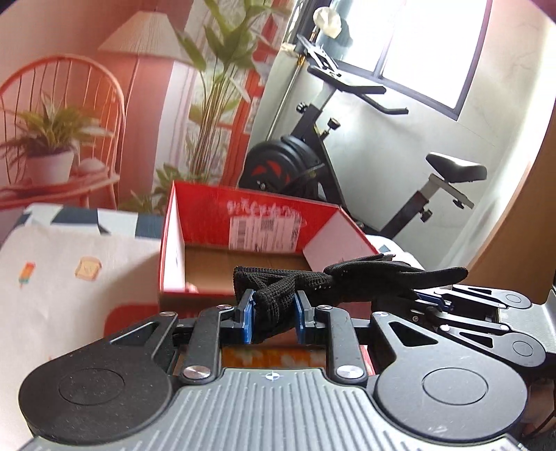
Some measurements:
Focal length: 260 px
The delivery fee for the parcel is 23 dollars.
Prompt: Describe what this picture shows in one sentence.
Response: A black gripper holds a dark cloth in front of an open red box, with an exercise bike, potted plants and a chair in the background.

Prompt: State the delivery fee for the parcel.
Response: The delivery fee is 23 dollars.

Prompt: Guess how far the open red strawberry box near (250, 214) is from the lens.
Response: It's roughly 43.8 cm from the lens.

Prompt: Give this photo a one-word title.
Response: Gripper

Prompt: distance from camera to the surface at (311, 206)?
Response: That's 46.2 cm.

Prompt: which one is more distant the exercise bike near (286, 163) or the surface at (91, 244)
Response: The farther one is the exercise bike near (286, 163).

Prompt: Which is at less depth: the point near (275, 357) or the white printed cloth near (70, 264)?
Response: The point near (275, 357) is in front.

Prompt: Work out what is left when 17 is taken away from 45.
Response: It leaves 28

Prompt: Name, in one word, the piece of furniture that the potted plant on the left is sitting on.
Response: Chair

